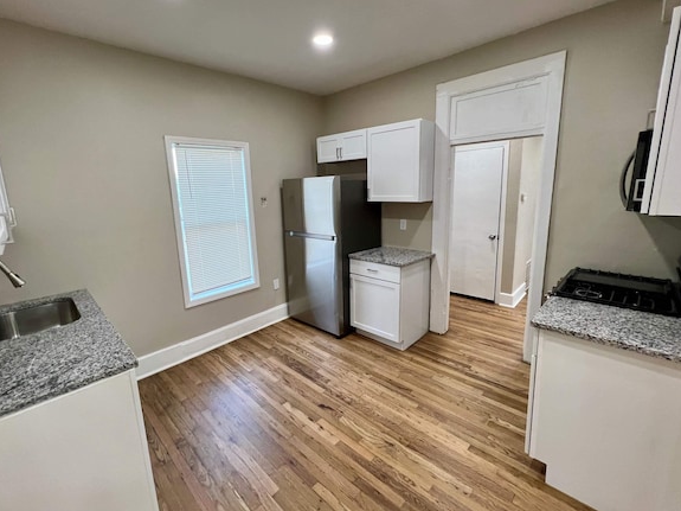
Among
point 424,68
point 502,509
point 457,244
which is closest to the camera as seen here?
point 502,509

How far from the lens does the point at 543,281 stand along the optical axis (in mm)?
2428

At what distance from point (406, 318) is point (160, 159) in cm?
256

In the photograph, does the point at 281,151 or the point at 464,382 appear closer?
the point at 464,382

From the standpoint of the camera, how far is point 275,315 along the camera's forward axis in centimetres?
358

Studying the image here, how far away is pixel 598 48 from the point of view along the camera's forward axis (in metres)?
1.99

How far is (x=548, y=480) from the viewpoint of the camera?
162cm

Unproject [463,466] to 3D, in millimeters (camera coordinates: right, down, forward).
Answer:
(677, 1159, 1752)

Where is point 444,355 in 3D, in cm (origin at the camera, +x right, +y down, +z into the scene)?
(95, 90, 285)

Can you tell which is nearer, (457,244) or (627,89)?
(627,89)

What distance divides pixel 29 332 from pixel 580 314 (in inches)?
124

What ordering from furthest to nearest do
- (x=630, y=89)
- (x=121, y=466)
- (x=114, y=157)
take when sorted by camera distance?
(x=114, y=157), (x=630, y=89), (x=121, y=466)

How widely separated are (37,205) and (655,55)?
13.2 ft

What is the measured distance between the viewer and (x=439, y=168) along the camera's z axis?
283 centimetres

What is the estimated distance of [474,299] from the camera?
13.8ft

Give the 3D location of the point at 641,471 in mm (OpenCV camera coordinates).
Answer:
(1271, 908, 1361)

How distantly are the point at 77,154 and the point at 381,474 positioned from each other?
2857 mm

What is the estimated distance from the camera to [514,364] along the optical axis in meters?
2.68

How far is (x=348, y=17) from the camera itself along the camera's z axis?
6.38 ft

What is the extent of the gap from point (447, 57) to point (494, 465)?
3.01m

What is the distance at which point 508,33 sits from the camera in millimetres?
2270

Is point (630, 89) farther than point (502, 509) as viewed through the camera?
Yes

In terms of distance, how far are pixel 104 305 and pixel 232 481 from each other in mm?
1642
